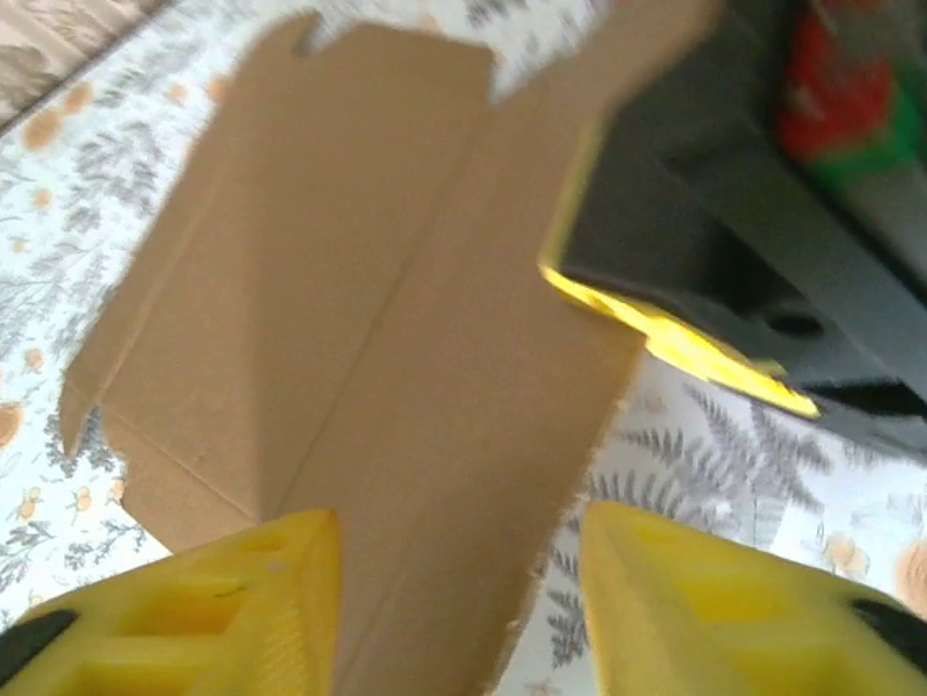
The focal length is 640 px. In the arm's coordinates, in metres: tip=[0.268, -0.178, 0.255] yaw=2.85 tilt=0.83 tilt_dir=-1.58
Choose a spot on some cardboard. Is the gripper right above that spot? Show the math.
Cardboard: at (333, 328)
Where the gripper would land: (601, 529)
Gap right in the image ≈ -0.131 m
Gap up in the image ≈ 0.105 m
Image right, in the arm's axes = (cos(yaw), sin(yaw)) = (cos(2.85), sin(2.85)) = (-0.958, 0.287)
Image up, in the arm's axes = (-sin(yaw), cos(yaw)) = (-0.287, -0.958)
Move = gap right × image right + gap up × image up = -0.131 × (-0.958, 0.287) + 0.105 × (-0.287, -0.958) = (0.095, -0.138) m
Goal = tip + move = (0.268, -0.178) + (0.095, -0.138) = (0.363, -0.316) m
Length of the move = √(0.095² + (-0.138)²) = 0.168 m
Lined up (within 0.02 m)? 0.168 ≥ 0.02, so no
